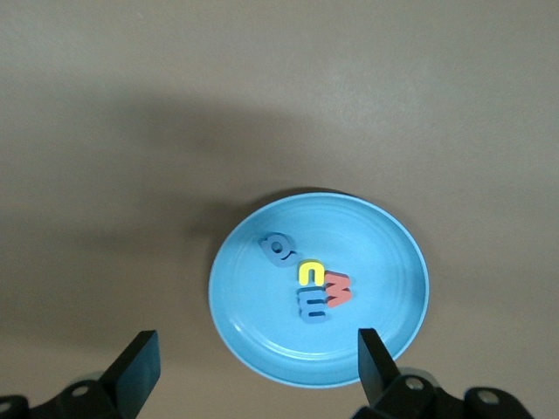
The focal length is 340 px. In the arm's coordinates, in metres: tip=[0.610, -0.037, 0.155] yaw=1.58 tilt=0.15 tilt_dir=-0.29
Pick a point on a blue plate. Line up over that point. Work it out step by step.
Blue plate: pixel (290, 316)
Spot straight below the gripper: (275, 235)
Offset right in the picture ≈ 0.014 m
Offset up in the picture ≈ -0.085 m
Picture right, in the arm's axes = (cos(yaw), sin(yaw)) = (cos(1.58), sin(1.58)) = (-0.009, 1.000)
Picture up, in the arm's axes = (-sin(yaw), cos(yaw)) = (-1.000, -0.009)
Move = offset right × picture right + offset up × picture up = 0.014 × (-0.009, 1.000) + (-0.085) × (-1.000, -0.009) = (0.085, 0.015) m
Target = tip + move = (0.610, -0.037) + (0.085, 0.015) = (0.695, -0.022) m
Distance to move = √(0.085² + 0.015²) = 0.086 m
Lined up already (within 0.02 m)? 0.086 ≥ 0.02, so no
